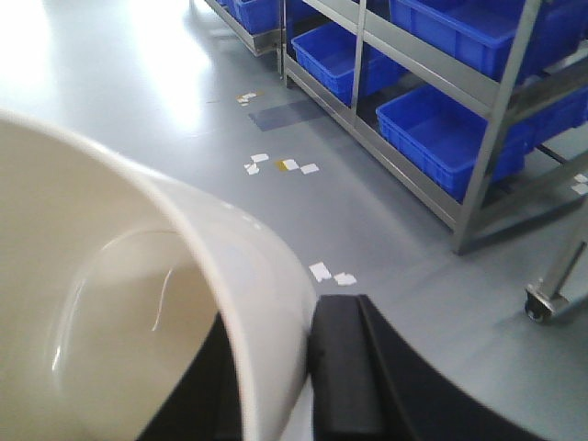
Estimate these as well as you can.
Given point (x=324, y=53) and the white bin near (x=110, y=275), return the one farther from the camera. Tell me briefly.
The more distant is point (x=324, y=53).
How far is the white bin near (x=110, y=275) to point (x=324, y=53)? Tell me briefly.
About 2.04 metres apart.
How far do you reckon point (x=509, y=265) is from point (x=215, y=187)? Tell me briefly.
About 1.03 metres, straight-line.
